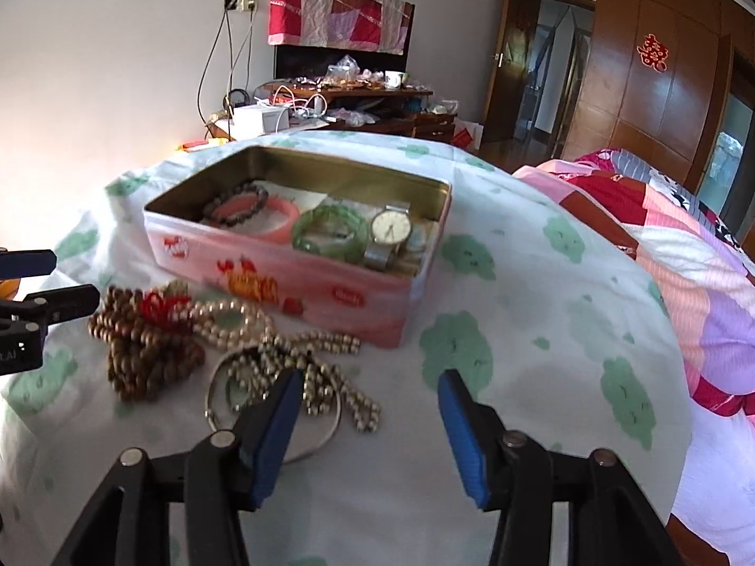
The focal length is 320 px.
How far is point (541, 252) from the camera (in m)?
0.258
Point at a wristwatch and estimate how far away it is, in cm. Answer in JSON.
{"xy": [392, 223], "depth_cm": 23.3}
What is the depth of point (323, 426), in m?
0.137
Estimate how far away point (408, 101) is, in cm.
162.1
